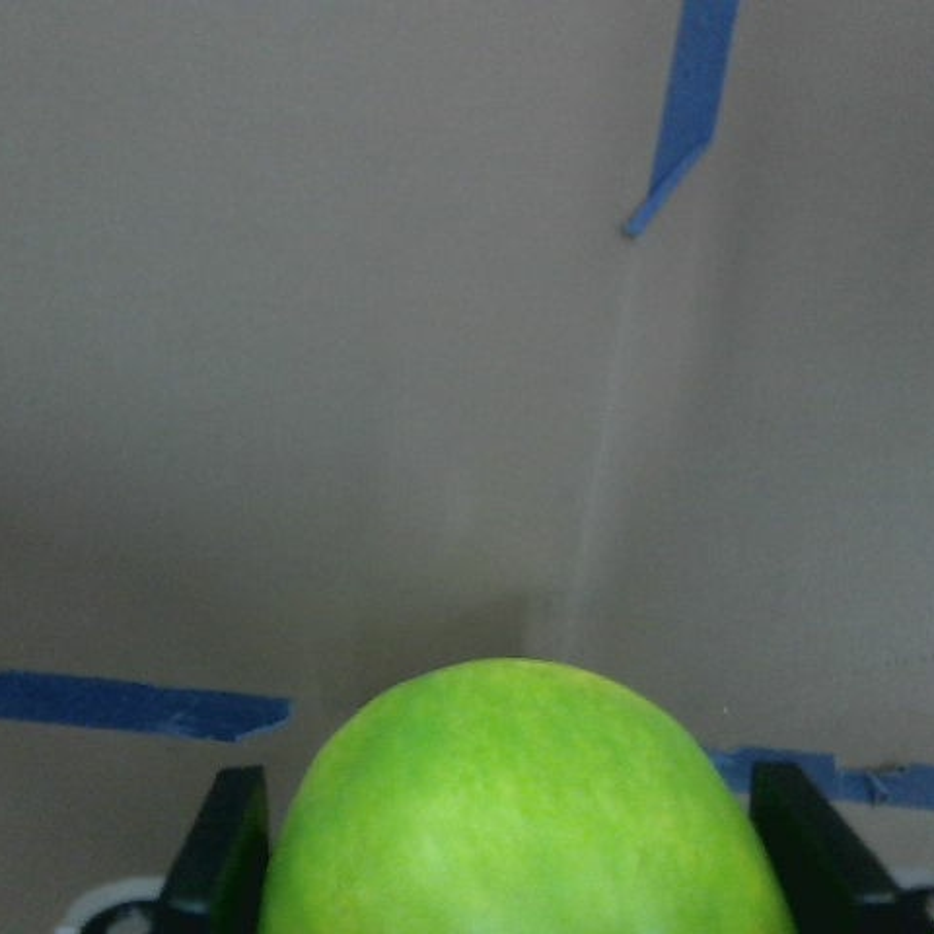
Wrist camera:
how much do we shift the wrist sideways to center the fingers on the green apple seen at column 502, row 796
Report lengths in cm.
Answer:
left 0.2 cm
